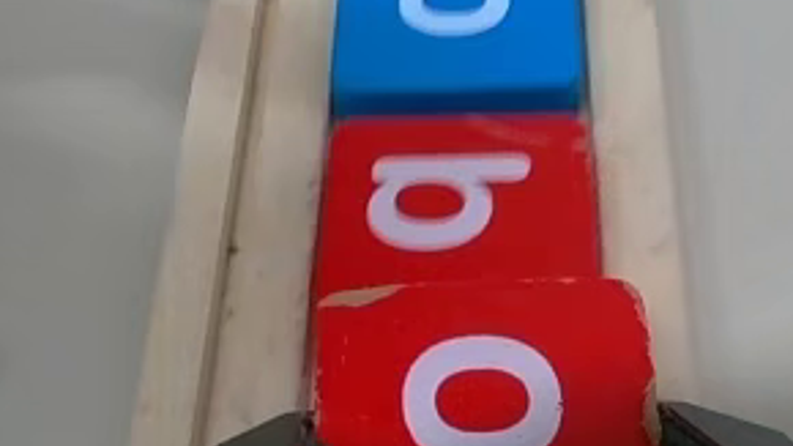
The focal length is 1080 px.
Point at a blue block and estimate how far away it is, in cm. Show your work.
Pixel: (458, 17)
Opposite edges: (338, 19), (581, 13)
Size in the image = sqrt((581 - 338)**2 + (19 - 13)**2) = 243 px
Real size ~ 3.2 cm
Distance = focal length * real size / size in the image = 1080 * 3.2 / 243 = 14.2 cm
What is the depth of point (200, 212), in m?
0.140
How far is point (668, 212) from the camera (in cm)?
13.3
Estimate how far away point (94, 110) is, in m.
0.154
